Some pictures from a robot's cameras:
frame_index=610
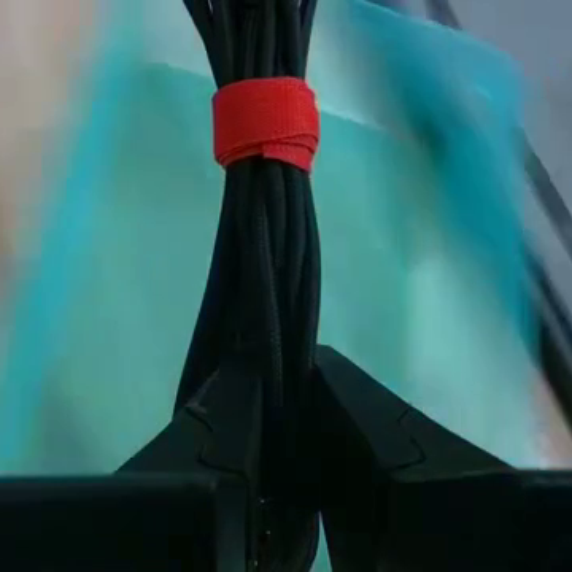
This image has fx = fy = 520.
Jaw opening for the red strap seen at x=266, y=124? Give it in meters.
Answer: 0.020 meters
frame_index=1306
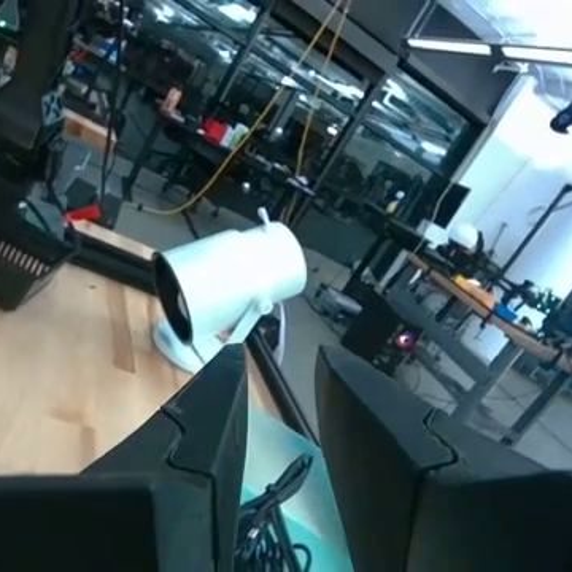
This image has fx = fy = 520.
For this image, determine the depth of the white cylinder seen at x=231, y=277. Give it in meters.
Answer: 0.545 meters
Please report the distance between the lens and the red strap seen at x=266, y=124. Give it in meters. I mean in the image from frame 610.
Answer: 0.097 meters
